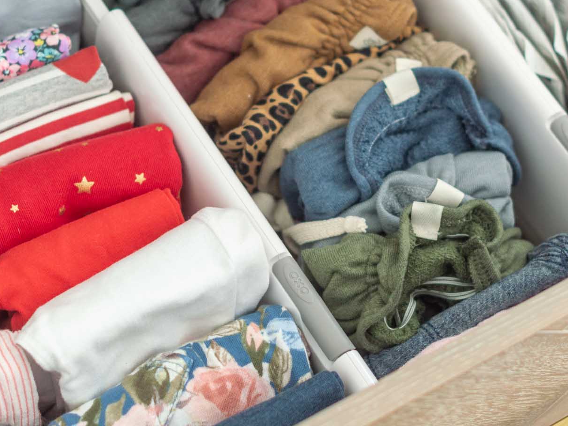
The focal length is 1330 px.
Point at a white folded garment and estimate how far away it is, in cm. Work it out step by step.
Location: (148, 304)
Opposite edges: (41, 367), (259, 239)
Apparent span = sqrt((259 - 41)^2 + (367 - 239)^2) = 253 px
Real span: about 14.5 cm
Depth = focal length * real span / apparent span = 1330 * 14.5 / 253 = 76.2 cm
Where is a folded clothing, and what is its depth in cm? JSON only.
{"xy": [172, 403], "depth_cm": 73.8}
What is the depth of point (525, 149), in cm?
90.7
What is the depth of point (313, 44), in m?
0.89
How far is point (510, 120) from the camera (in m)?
0.91
